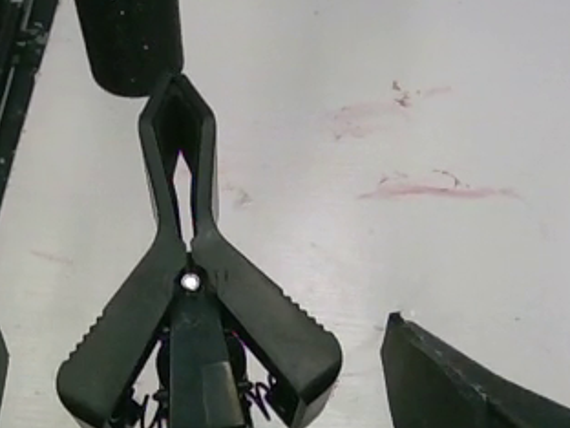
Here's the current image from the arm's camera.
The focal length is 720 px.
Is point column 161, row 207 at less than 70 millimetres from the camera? No.
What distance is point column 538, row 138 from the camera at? About 546 millimetres.
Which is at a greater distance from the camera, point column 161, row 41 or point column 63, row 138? Point column 63, row 138.
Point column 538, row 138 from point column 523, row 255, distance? About 100 millimetres.
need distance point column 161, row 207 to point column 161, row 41 About 134 millimetres.
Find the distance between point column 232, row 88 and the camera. About 553 millimetres.
